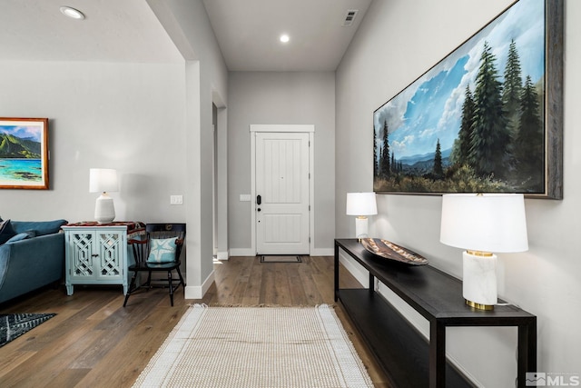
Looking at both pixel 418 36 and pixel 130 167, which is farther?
pixel 130 167

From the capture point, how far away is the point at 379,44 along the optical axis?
2.73 m

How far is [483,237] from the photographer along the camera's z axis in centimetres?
105

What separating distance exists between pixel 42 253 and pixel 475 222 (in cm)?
385

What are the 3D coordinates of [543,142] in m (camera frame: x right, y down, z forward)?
(0.98, -0.20, 1.08)

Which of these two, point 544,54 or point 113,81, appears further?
point 113,81

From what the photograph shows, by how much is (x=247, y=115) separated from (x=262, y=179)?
3.60ft

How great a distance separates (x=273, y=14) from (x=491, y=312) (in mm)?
3408

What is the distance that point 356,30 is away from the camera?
3471 millimetres

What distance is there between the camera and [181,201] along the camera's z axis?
3.54 m

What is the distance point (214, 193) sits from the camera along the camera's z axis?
4.88 m

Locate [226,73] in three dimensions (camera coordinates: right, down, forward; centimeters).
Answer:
(-104, -197, 451)

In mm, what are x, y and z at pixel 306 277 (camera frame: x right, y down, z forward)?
(208, 1092, 3615)

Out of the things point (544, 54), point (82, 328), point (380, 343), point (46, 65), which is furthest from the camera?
point (46, 65)

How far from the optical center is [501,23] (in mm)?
1266

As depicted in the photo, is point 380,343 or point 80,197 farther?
point 80,197

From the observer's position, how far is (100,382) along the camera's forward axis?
1653 mm

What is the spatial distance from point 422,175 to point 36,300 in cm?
393

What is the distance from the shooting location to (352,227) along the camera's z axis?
367 cm

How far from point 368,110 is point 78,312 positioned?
3.57m

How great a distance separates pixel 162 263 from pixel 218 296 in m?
0.68

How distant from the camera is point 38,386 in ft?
5.32

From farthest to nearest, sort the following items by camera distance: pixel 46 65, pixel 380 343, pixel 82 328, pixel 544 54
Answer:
1. pixel 46 65
2. pixel 82 328
3. pixel 380 343
4. pixel 544 54
